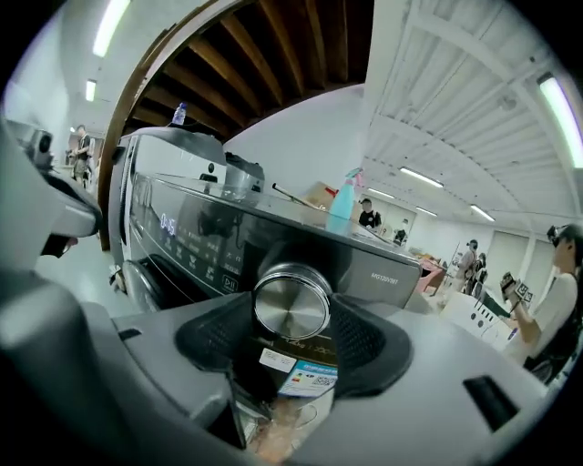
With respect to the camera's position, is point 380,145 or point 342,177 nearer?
point 342,177

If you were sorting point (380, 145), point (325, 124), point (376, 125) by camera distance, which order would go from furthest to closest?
point (380, 145), point (376, 125), point (325, 124)

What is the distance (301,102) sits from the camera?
130.6cm

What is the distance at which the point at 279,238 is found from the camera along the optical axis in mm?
108

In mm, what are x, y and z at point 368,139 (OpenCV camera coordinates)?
(1711, -2012, 2519)

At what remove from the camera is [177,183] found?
0.14 meters

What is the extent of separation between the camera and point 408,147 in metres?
2.07

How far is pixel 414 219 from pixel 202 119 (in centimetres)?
838.7

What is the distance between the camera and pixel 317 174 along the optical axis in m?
1.51

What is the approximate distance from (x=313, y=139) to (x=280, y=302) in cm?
173.5

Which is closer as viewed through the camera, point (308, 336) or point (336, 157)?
point (308, 336)

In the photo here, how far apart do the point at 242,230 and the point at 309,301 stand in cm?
7.9

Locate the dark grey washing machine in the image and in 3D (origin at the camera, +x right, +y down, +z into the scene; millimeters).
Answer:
[392,274], at (82, 37, 95)

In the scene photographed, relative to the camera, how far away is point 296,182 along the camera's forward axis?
1555 mm

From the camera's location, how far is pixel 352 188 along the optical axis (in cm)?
47.1

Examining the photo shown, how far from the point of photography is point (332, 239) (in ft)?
0.36

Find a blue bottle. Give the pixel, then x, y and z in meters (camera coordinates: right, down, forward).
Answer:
(342, 205), at (0.184, -0.090, 0.482)

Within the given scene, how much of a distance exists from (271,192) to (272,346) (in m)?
1.62

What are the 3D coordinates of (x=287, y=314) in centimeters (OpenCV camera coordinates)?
(-0.3, 6.4, 9.4)
